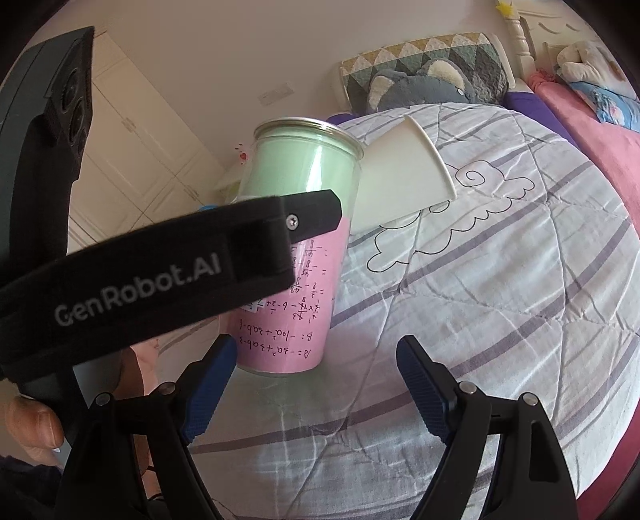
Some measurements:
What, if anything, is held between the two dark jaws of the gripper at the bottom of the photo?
Nothing is held between the jaws, which are open.
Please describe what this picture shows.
The picture shows an open black gripper device in a bedroom, with a green and pink can and a white cup above a bed covered by a white quilt with greyish stripes.
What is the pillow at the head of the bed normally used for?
Resting the head
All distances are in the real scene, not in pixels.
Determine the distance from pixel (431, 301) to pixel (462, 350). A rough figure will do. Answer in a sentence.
In the real scene, pixel (431, 301) and pixel (462, 350) are separated by 36mm, point to point.
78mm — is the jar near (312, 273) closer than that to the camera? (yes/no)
no
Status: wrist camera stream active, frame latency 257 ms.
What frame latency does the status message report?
The reported frame latency is 257 ms.
